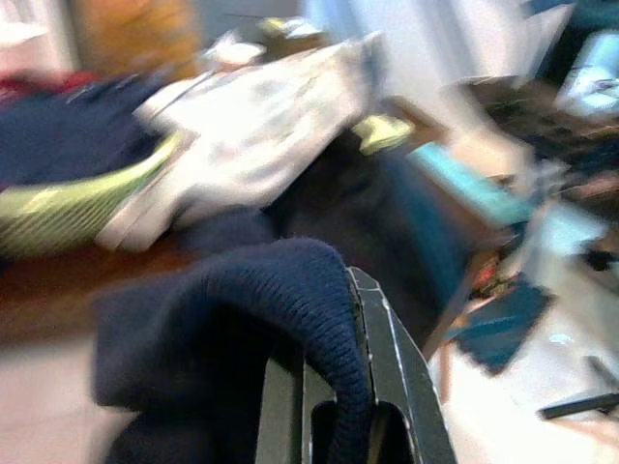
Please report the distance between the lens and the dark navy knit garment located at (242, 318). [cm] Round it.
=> around 8 cm
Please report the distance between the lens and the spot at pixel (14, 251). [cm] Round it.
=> around 36 cm
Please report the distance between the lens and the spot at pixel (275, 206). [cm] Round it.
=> around 46 cm
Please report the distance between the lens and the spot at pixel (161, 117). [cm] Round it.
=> around 43 cm
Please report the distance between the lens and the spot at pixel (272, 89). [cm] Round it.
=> around 47 cm
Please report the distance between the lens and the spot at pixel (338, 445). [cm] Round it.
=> around 6 cm
